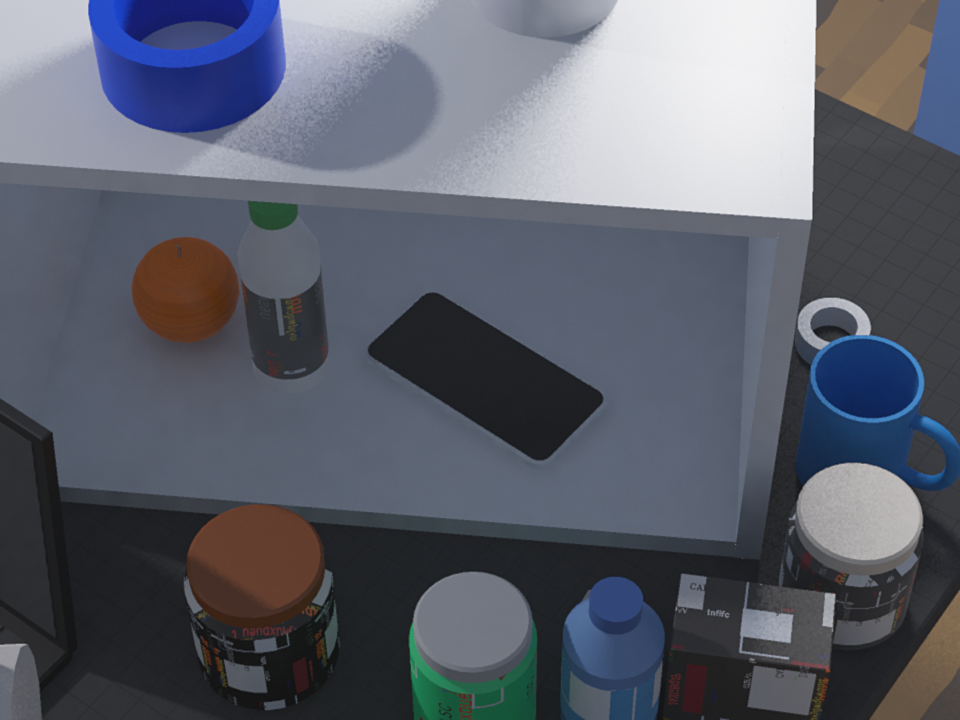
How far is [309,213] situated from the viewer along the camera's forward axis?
62.43 inches

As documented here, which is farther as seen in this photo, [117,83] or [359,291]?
[359,291]

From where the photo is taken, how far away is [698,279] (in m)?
1.54

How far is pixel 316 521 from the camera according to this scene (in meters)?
1.44

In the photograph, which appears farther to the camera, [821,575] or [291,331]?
[291,331]

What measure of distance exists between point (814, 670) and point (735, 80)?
0.33m

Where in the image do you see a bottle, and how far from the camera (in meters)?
(612, 655), 1.257 meters

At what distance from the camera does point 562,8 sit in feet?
4.10

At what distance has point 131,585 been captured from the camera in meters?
1.41

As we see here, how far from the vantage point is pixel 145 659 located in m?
1.37

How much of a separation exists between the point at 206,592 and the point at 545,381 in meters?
0.30

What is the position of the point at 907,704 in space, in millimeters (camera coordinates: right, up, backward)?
(404, -326, -2127)

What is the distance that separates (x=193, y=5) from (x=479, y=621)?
38.2cm

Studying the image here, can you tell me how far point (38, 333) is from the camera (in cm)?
146.5

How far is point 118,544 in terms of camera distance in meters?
1.43

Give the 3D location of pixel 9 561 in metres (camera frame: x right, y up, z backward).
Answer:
(-0.280, -0.120, -1.337)

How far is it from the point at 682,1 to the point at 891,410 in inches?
12.72
